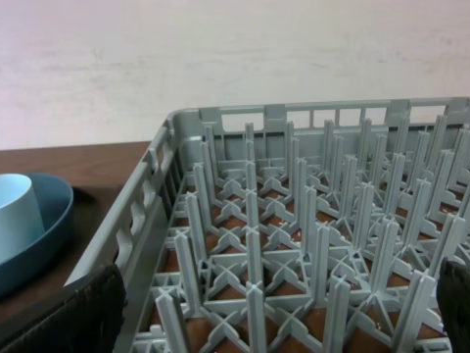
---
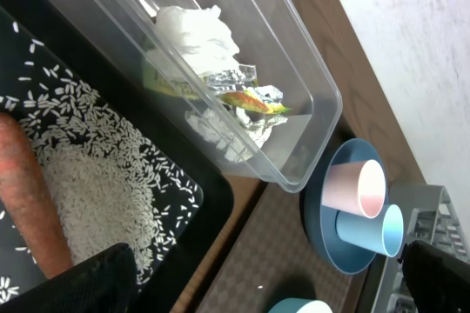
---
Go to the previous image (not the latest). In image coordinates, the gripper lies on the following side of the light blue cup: right.
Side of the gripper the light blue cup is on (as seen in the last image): right
